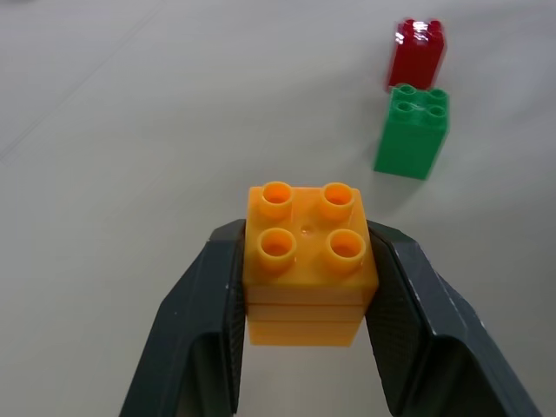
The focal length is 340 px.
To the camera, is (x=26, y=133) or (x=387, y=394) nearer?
(x=387, y=394)

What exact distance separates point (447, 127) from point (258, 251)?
0.156 metres

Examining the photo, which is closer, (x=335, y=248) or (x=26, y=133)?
(x=335, y=248)

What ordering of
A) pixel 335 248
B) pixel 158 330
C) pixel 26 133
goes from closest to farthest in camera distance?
pixel 158 330
pixel 335 248
pixel 26 133

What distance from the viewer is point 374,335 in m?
0.081

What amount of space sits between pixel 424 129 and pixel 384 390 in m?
0.153

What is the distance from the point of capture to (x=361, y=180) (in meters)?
0.210

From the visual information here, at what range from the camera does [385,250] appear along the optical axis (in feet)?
0.250

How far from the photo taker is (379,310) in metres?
0.079

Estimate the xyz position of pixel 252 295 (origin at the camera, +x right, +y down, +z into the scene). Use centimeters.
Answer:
(-0.6, 2.0, 8.1)

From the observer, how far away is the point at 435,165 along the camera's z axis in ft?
0.709

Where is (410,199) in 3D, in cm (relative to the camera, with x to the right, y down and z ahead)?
(7.7, -0.6, 20.0)

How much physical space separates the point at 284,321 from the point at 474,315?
46mm

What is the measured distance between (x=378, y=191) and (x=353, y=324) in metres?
0.128

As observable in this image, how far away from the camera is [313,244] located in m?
0.084

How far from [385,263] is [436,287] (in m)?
0.013

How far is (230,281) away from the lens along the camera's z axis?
2.67 inches

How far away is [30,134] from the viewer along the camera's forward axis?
278 millimetres

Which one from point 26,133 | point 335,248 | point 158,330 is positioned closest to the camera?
point 158,330

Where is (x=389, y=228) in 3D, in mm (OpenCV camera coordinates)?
(28, 5, 86)

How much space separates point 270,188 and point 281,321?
0.117 feet

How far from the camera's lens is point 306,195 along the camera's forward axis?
0.094m

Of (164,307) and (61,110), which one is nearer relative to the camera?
(164,307)
